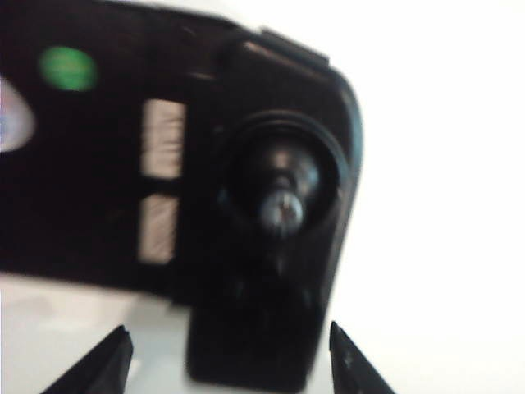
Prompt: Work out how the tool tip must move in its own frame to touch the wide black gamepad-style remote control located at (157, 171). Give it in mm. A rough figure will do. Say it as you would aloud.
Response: left: twenty-two millimetres, up: thirty-three millimetres, forward: thirty millimetres

